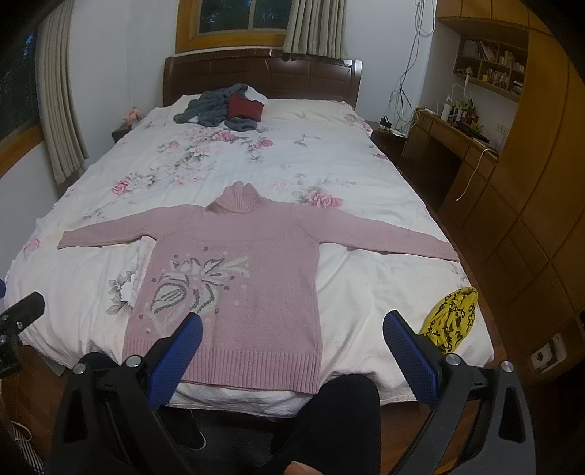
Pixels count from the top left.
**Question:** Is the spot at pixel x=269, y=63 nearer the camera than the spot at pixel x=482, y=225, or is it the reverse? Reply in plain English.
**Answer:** It's the spot at pixel x=482, y=225.

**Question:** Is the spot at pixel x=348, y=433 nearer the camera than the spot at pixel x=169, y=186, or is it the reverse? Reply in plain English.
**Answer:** It's the spot at pixel x=348, y=433.

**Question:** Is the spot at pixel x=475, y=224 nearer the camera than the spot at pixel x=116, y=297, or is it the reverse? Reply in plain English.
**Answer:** It's the spot at pixel x=116, y=297.

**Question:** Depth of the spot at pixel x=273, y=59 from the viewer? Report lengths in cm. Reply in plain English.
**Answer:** Close to 140.7 centimetres.

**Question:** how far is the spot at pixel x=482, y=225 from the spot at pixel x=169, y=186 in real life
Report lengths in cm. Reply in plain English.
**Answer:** Close to 189.5 centimetres.

